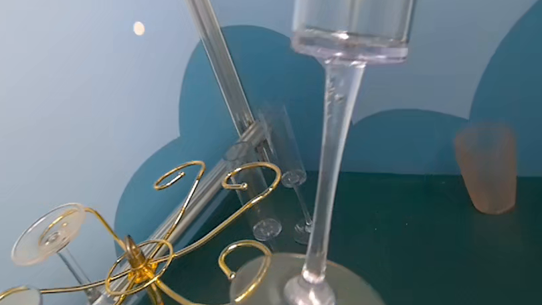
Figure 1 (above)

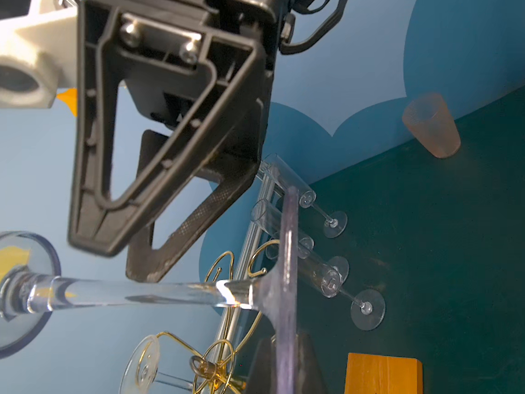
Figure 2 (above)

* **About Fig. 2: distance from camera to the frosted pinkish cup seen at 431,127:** 59.7 cm
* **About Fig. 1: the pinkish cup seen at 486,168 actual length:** 13.1 cm
